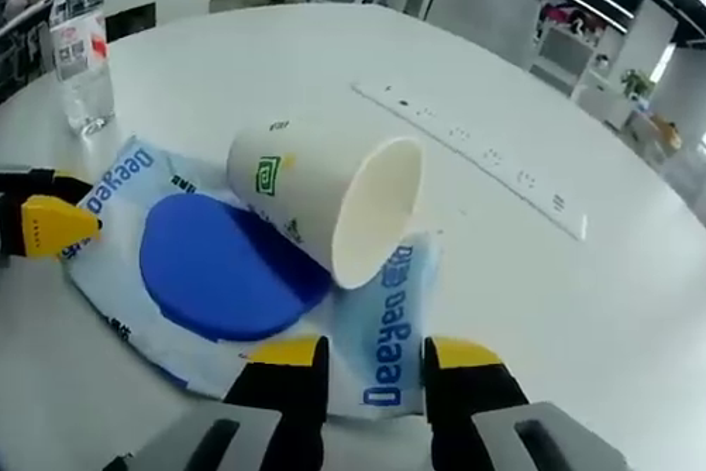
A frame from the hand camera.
the paper cup near x=338, y=189 aperture needed: 53 mm
length of the paper cup near x=338, y=189: 91 mm
